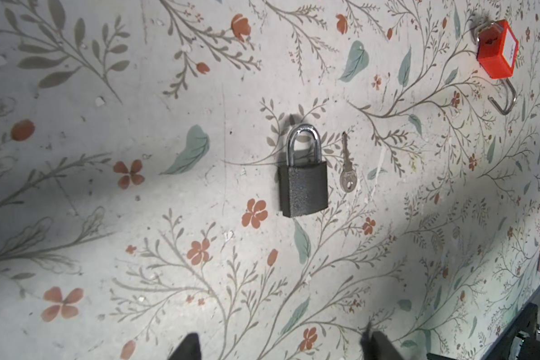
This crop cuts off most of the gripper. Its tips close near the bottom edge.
[request] What's the planar correction from the current tool axis to the red padlock at (497, 41), in millimeters?
[reply] Right: 222 millimeters; up: 64 millimeters
[request] Which way should I jog the tool to line it up with the key, left or right?
[reply] Right
[request] Teleop check — nudging the hand 400 millimeters forward, would it still be short of the red padlock at (497, 41)? Reply YES or NO.
[reply] NO
[request] Tell me the along-axis distance from the gripper's tips to the key. Give it in millimeters.
[reply] 130 millimeters
